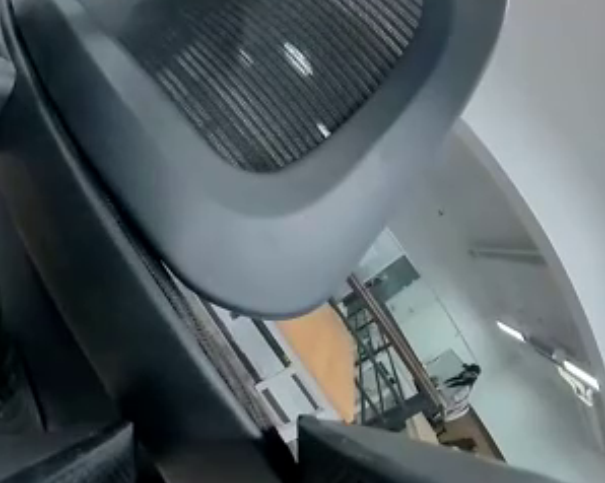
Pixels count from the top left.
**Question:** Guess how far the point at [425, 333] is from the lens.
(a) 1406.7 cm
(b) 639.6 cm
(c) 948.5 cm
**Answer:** (b)

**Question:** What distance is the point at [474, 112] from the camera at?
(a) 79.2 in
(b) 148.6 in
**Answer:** (a)

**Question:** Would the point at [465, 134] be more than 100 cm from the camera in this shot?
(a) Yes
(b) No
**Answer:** (a)

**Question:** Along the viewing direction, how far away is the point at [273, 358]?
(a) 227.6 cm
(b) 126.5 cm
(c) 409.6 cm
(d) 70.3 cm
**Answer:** (a)

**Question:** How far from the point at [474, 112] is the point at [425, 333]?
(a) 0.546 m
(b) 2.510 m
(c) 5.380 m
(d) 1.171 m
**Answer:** (c)

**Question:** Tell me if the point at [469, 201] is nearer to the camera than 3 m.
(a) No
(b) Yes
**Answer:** (a)

